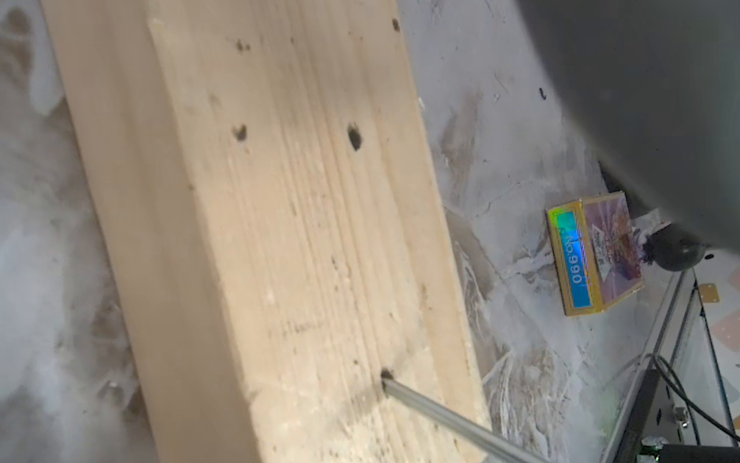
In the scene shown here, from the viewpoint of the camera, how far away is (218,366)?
3.25 inches

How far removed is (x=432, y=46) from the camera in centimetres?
24.5

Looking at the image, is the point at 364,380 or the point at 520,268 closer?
the point at 364,380

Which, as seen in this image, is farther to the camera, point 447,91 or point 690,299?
point 690,299

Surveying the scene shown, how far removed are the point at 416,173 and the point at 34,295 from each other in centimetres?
9.4

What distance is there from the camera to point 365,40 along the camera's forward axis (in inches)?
5.12

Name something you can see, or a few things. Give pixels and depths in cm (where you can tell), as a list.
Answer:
- blue label [576, 260]: 30.1 cm
- pale wooden block [261, 175]: 9.4 cm
- long silvery nail [513, 453]

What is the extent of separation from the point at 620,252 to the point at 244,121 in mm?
302

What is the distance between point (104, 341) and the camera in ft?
0.325

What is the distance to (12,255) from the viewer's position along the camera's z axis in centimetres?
8.9

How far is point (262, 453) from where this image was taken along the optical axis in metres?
0.079

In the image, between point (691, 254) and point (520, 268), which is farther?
point (691, 254)

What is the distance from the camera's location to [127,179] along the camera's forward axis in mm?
94

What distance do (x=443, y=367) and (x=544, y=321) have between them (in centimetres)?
17.2

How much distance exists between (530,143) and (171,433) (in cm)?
26.5

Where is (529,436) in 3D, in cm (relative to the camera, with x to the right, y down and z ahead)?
(7.5, 9.4, 24.4)

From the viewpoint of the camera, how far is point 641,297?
16.95 inches

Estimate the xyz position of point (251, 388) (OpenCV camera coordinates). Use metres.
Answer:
(-0.021, 0.025, 0.080)
